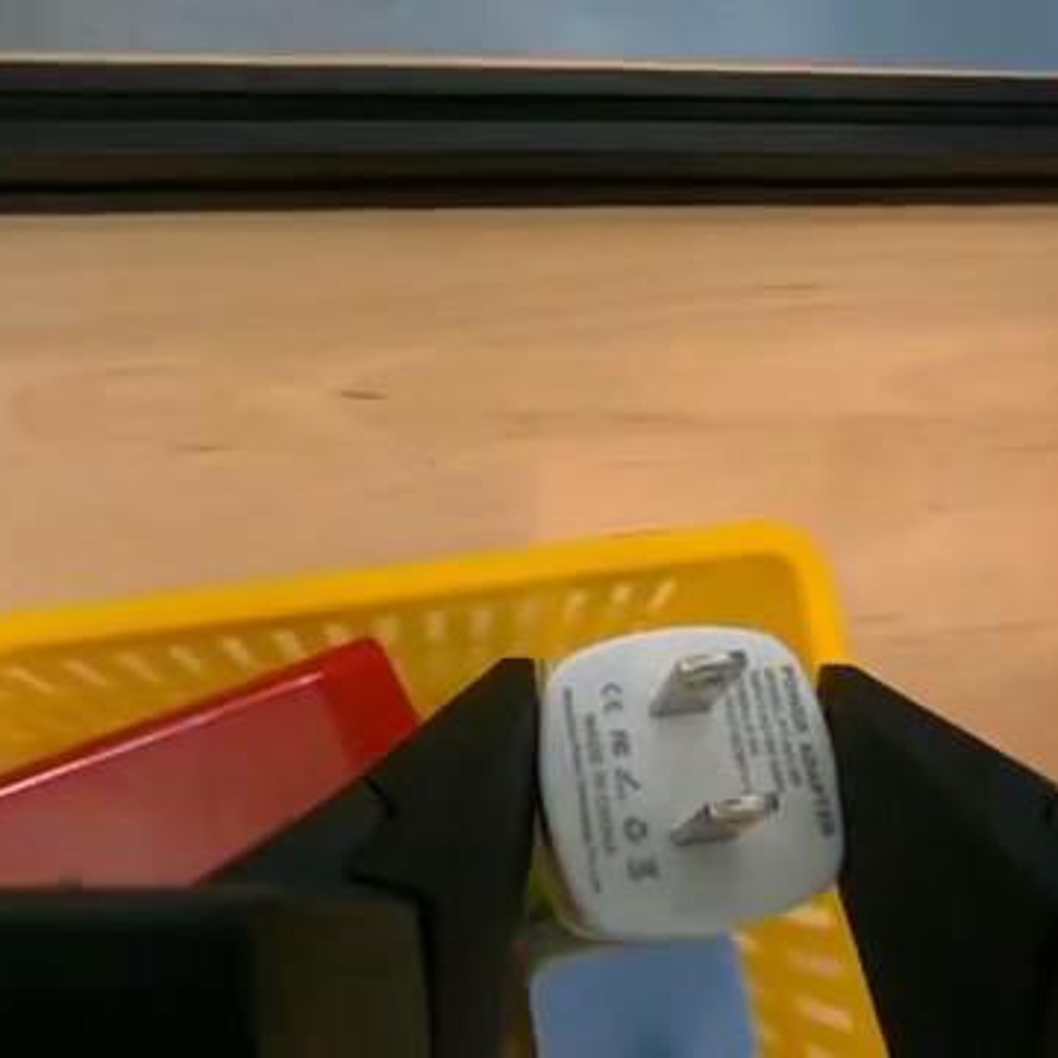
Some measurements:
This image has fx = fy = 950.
Confirm or deny: the white plug adapter at 689,780 is wider than 0.6 inches.
Yes

Find the distance between the yellow tray at 224,662 and the red block at 163,792. Give it in inches. A rough figure will do. Tell me briefly.
approx 1 inch

